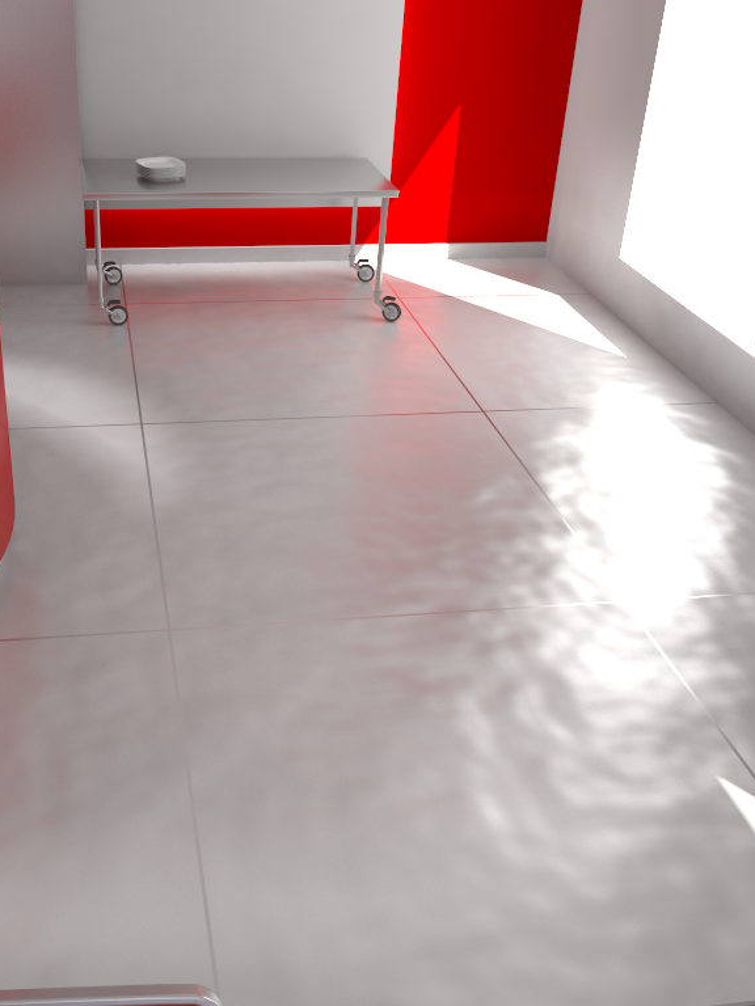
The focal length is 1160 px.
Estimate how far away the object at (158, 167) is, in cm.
583.2
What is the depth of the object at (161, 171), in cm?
584.2
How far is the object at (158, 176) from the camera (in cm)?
585.2
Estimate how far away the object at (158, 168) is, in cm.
583.7
